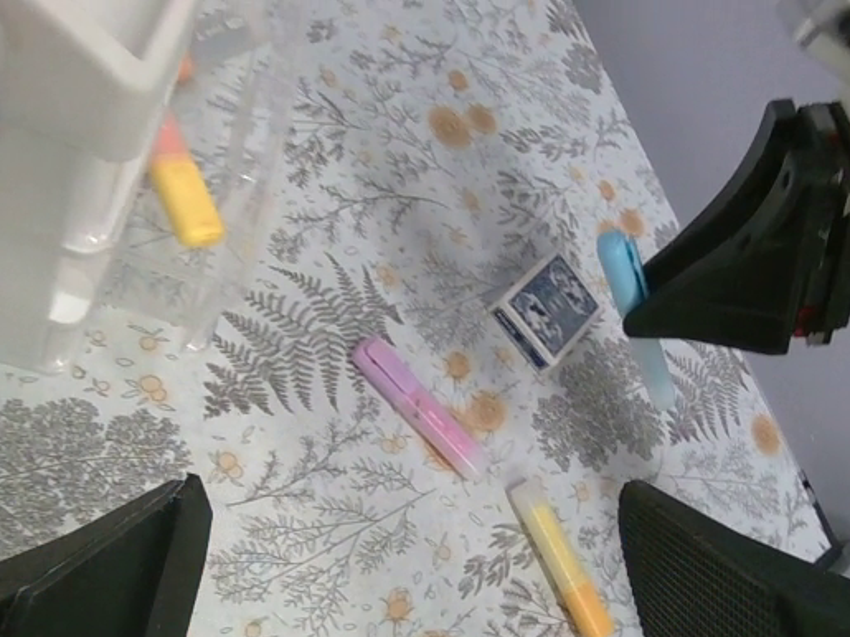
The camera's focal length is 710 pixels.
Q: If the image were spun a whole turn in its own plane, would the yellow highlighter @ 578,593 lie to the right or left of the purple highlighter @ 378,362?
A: Right
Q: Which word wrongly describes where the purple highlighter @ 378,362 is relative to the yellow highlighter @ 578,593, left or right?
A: Right
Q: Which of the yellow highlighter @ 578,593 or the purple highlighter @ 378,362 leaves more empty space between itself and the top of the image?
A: The yellow highlighter
